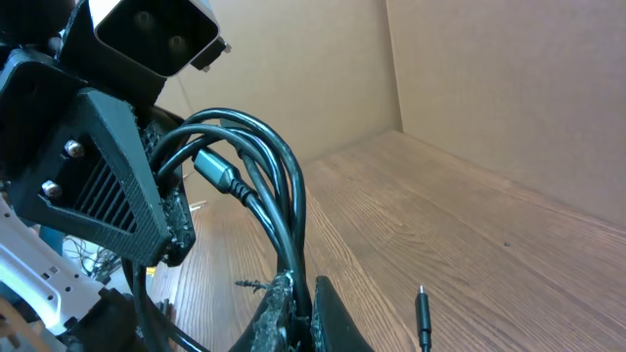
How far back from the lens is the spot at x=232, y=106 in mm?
Roughly 951 mm from the viewpoint.
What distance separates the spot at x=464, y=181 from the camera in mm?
Around 715 mm.
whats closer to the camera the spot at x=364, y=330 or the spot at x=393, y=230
The nearer one is the spot at x=364, y=330.
